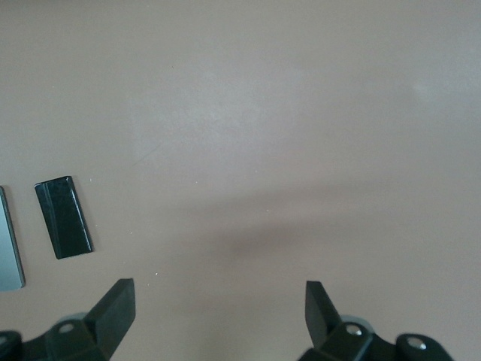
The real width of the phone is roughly 8 cm.
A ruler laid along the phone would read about 16 cm.
